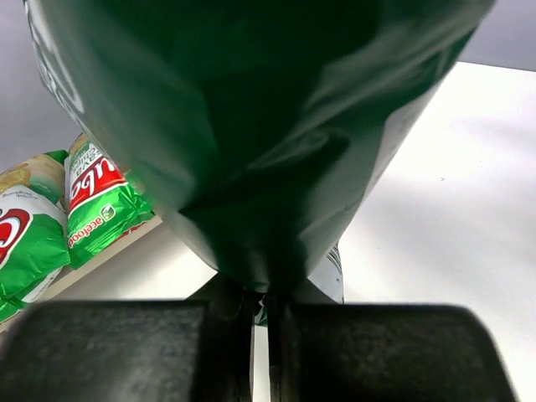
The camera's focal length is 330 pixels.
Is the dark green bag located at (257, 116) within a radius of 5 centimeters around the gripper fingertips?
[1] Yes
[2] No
[2] No

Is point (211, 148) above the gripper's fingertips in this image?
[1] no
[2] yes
[2] yes

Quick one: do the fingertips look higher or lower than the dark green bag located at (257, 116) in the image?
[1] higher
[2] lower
[2] lower

